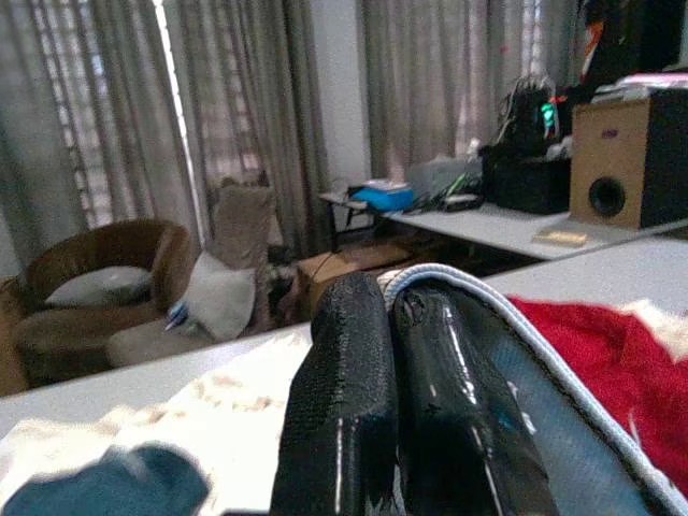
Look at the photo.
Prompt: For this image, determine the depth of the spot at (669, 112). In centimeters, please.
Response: 101 centimeters

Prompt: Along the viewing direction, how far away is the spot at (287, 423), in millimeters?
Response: 61 millimeters

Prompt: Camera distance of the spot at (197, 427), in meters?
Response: 0.50 meters

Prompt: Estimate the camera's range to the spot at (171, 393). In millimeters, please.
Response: 589 millimeters

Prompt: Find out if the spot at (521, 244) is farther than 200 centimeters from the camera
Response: no

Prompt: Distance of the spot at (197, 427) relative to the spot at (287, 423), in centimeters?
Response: 50 centimeters

